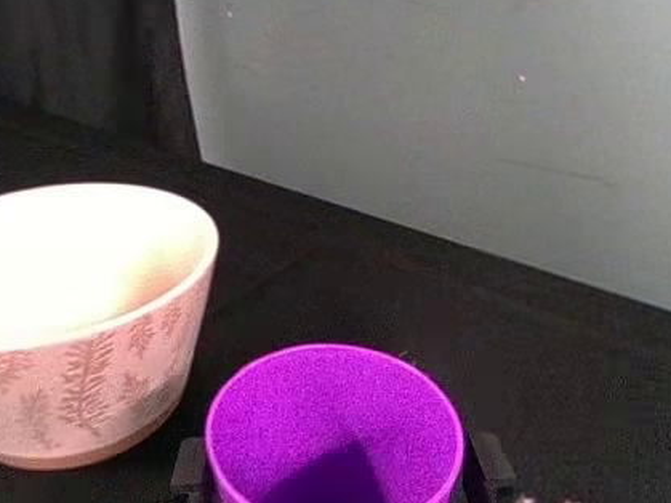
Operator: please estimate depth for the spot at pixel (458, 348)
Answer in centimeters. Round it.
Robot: It's roughly 34cm from the lens.
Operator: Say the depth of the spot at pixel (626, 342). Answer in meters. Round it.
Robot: 0.34m.
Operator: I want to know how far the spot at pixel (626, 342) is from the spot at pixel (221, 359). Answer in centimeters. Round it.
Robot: 21cm
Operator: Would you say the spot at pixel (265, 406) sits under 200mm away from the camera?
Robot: Yes.
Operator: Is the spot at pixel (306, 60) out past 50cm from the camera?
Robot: Yes.
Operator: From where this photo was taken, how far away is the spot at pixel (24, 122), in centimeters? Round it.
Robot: The depth is 64cm.
